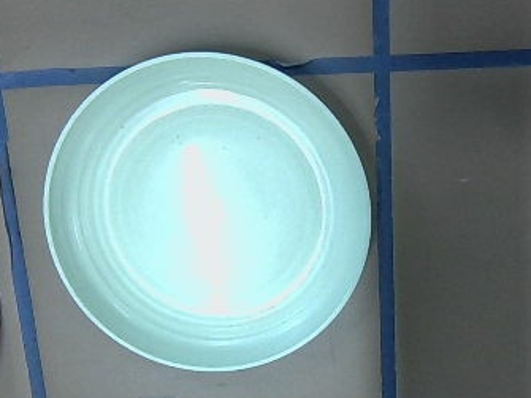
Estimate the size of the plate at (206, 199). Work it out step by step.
Physical size: about 19.7 cm
Edge pixels: (45, 211), (370, 211)
Size in pixels = 370 - 45 = 325 px
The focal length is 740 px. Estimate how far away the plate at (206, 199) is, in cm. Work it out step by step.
Depth = focal length * physical size / size in pixels = 740 * 19.7 / 325 = 44.9 cm
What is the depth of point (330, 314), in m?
0.47
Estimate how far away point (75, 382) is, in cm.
50.5
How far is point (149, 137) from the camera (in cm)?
45.1
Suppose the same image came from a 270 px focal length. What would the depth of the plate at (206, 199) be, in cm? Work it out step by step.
Depth = focal length * physical size / size in pixels = 270 * 19.7 / 325 = 16.4 cm
